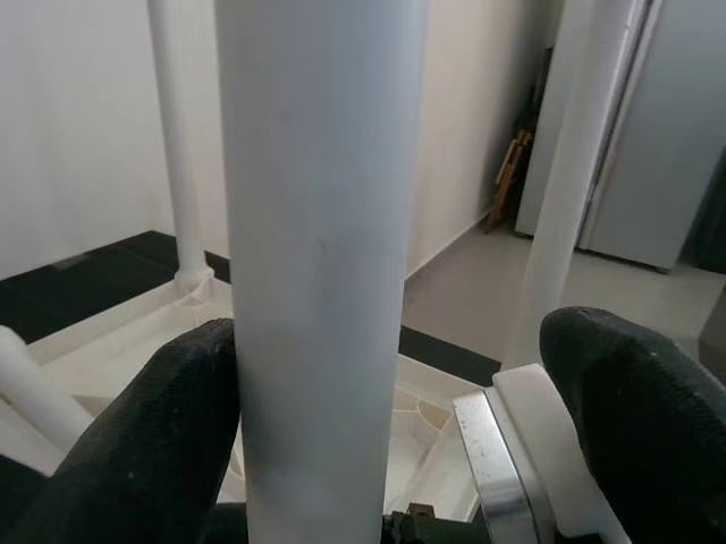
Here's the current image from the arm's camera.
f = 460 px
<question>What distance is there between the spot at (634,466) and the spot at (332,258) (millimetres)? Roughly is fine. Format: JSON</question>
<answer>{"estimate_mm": 55}</answer>
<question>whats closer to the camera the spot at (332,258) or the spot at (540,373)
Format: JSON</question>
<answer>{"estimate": "spot at (332,258)"}</answer>
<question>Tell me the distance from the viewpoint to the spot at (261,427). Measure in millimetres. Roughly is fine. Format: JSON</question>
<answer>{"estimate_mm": 83}</answer>
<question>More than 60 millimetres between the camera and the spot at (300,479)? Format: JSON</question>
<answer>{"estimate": true}</answer>
